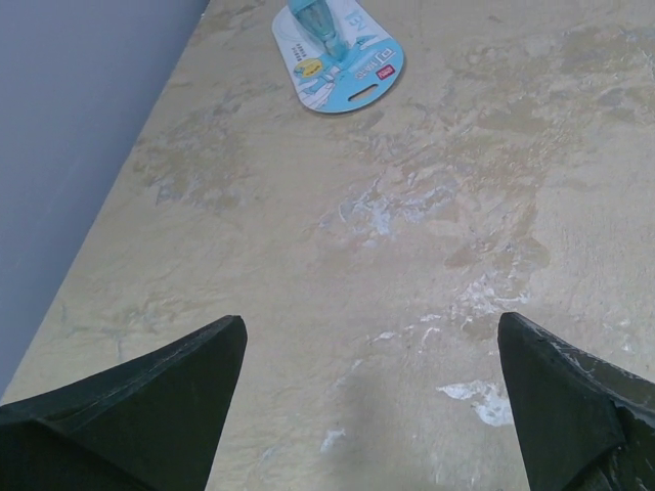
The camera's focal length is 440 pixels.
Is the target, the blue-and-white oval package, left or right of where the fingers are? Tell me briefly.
My answer: left.
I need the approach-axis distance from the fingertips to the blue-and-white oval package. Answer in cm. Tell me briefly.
About 21.5 centimetres, forward only.
